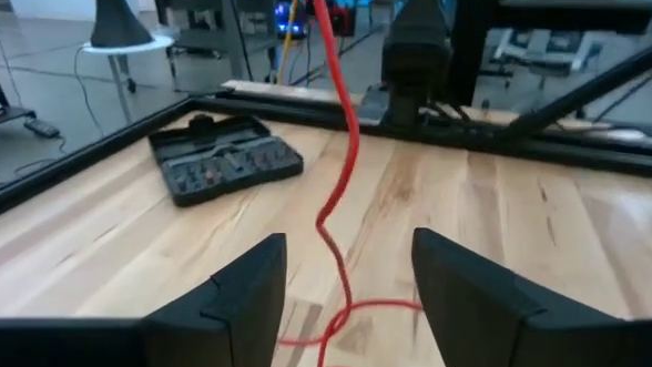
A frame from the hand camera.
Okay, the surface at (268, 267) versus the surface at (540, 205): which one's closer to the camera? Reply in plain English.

The surface at (268, 267), I think.

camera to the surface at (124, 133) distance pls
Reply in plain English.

20 in, roughly.

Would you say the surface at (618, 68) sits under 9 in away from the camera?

no

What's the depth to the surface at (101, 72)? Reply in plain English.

Estimated at 132 in.

